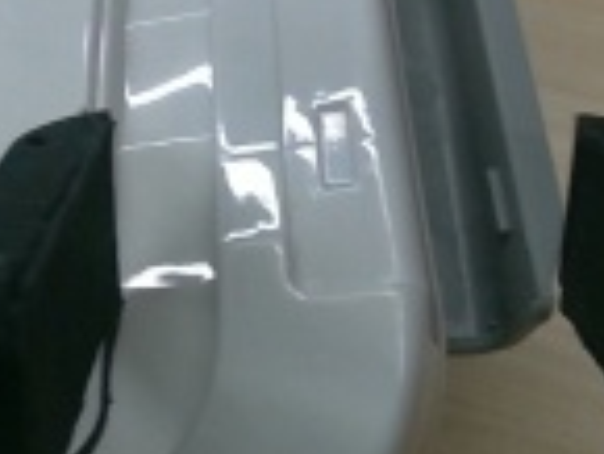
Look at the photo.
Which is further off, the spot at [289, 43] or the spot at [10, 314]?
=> the spot at [289, 43]
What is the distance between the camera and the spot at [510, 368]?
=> 229 mm
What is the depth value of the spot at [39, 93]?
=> 125 mm
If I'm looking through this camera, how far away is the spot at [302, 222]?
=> 97 mm
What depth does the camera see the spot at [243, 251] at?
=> 97 mm
